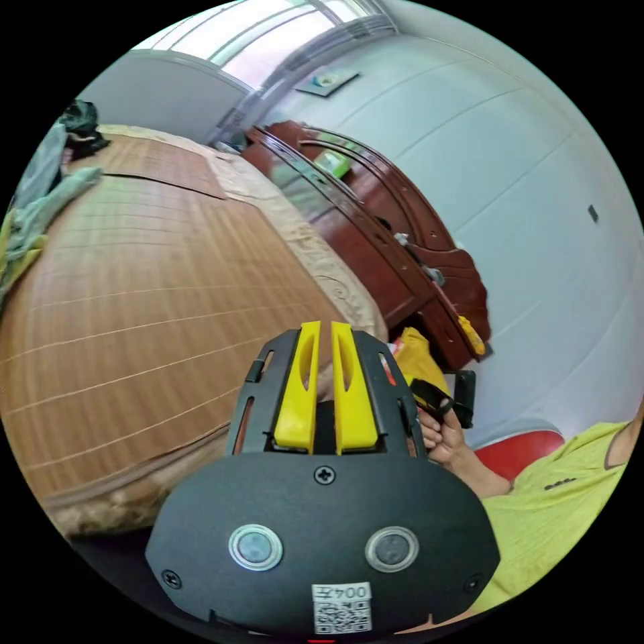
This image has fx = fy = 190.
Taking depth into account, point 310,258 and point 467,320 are 0.847 meters apart.
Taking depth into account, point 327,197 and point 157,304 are 1.022 meters apart.
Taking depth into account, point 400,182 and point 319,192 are 0.505 meters apart.
